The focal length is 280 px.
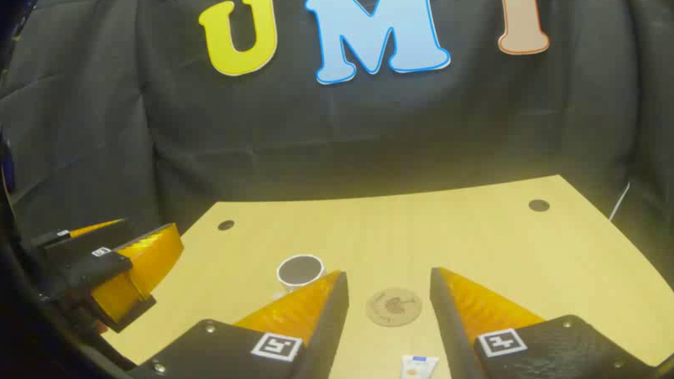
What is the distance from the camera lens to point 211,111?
0.787 meters

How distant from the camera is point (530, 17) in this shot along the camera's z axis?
38.7 centimetres

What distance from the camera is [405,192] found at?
2.391ft

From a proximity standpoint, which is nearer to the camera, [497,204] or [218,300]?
[218,300]

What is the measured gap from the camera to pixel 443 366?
264 millimetres

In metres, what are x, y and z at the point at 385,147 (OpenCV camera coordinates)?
(0.121, -0.121, 0.678)

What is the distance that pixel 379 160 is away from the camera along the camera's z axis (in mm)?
702

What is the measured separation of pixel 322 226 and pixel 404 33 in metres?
0.543

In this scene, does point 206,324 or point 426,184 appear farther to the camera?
point 426,184

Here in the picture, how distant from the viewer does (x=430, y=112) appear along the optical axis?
1.945ft

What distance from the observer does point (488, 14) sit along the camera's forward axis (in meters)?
0.421

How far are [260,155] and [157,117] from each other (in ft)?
1.617

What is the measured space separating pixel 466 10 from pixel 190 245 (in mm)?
968

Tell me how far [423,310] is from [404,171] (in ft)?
1.399

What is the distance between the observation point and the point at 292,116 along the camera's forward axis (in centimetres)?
72.5

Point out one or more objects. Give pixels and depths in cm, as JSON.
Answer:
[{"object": "pale wooden desktop", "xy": [488, 241], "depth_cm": 45.8}]

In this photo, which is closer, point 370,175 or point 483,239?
point 483,239

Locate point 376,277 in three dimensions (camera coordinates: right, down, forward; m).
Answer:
(0.064, 0.174, 0.454)
